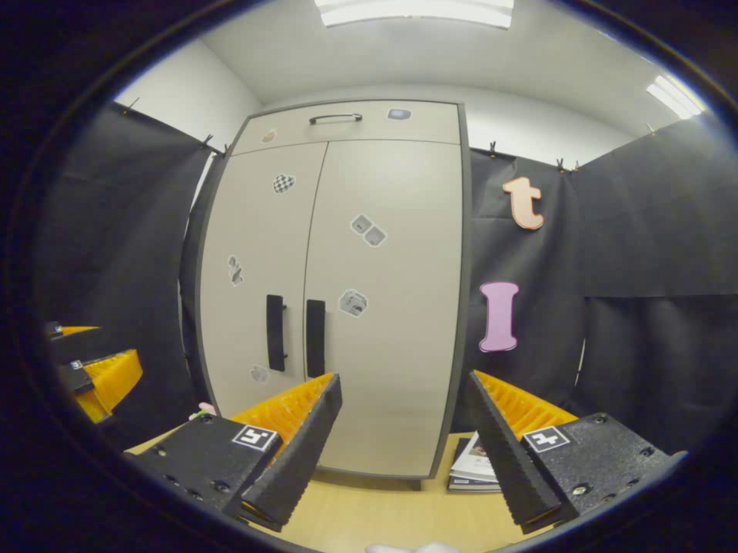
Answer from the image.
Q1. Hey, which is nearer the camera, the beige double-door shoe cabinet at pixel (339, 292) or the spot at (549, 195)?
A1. It looks like the beige double-door shoe cabinet at pixel (339, 292) is nearer.

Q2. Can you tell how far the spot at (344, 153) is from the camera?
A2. Close to 16.2 inches.

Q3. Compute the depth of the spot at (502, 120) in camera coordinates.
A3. Estimated at 39.5 inches.

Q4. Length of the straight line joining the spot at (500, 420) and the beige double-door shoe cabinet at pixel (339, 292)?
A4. Approximately 12.9 inches.

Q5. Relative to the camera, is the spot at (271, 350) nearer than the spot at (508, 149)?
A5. yes

